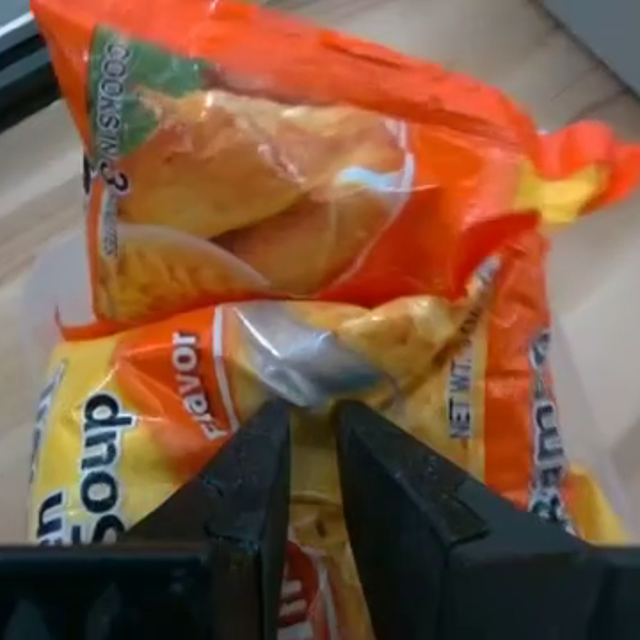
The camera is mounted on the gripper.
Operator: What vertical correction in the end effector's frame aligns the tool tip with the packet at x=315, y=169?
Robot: 1.8in up
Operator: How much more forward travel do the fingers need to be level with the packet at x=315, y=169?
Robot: roughly 0.3in
